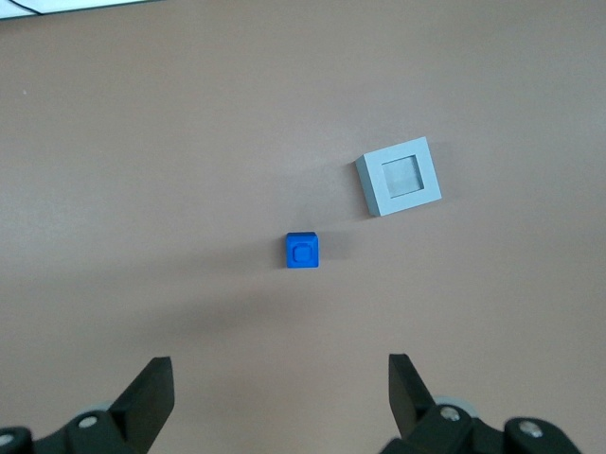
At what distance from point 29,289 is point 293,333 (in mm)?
431

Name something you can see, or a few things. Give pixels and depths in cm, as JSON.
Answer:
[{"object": "small bright-blue plastic block", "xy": [301, 250], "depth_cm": 51.5}, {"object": "light blue cube", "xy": [398, 176], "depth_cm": 51.8}]

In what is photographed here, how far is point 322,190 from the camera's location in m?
0.585

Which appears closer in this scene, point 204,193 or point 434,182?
point 434,182

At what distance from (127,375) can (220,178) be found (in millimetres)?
360

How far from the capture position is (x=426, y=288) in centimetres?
59.8

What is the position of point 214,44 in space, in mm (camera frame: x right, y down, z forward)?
(-145, -287, 567)

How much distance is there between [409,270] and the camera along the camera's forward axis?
0.596 meters

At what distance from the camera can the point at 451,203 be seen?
23.23 inches

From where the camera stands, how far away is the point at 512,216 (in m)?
0.593

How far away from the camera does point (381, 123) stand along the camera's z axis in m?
0.581

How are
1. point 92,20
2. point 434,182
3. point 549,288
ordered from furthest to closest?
1. point 549,288
2. point 92,20
3. point 434,182

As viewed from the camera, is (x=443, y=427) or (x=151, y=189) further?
(x=151, y=189)

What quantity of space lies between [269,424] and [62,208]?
487 mm

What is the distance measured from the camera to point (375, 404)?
1.994ft

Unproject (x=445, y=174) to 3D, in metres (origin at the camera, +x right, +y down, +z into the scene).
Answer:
(0.223, -0.086, 0.587)

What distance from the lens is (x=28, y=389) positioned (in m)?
0.593
